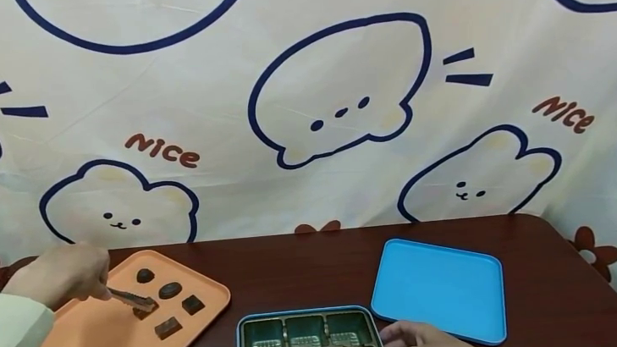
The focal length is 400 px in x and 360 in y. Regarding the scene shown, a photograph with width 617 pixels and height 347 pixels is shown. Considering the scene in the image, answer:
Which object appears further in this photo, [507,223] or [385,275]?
[507,223]

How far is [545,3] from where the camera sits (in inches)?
22.25

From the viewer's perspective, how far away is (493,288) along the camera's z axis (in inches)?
24.49

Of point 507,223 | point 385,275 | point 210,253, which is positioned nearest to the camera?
point 385,275

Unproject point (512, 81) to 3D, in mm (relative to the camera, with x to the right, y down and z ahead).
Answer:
(282, -139, 622)

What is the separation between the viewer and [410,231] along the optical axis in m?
0.777

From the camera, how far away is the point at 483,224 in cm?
79.3

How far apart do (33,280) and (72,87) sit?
0.273m

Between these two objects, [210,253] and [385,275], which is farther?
[210,253]

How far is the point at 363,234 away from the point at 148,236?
1.308 ft

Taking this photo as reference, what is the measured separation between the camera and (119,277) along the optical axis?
617 mm

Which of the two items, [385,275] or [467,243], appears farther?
[467,243]

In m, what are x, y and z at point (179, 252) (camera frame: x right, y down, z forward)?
(-0.237, 0.159, 0.712)

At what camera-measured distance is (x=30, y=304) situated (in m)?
0.337

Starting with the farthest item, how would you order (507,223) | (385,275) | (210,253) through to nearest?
(507,223) > (210,253) > (385,275)

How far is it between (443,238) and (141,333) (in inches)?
21.38

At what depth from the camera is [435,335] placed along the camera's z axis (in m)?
0.447

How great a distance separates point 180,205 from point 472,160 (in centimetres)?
48.6

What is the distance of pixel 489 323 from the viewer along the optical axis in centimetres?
57.2

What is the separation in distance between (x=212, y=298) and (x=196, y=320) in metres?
0.045

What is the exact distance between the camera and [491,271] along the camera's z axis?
0.648 meters

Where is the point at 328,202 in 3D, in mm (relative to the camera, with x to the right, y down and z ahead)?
(36, 58, 724)

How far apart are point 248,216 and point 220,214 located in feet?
0.164
